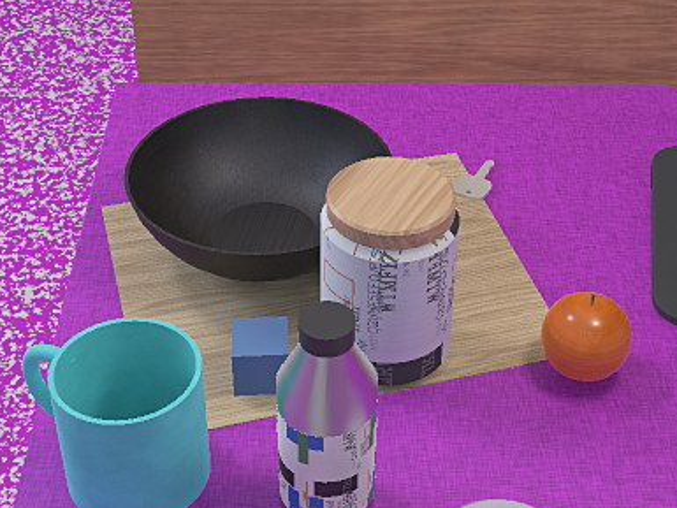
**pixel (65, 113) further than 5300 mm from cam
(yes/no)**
no

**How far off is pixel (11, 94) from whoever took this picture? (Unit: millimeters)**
roughly 2242 mm

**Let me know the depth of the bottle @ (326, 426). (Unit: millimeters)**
roughly 663 mm

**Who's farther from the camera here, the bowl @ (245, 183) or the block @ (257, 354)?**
the bowl

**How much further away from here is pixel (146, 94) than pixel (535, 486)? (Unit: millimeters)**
roughly 337 mm

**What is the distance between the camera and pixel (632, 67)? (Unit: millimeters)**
roughly 1298 mm

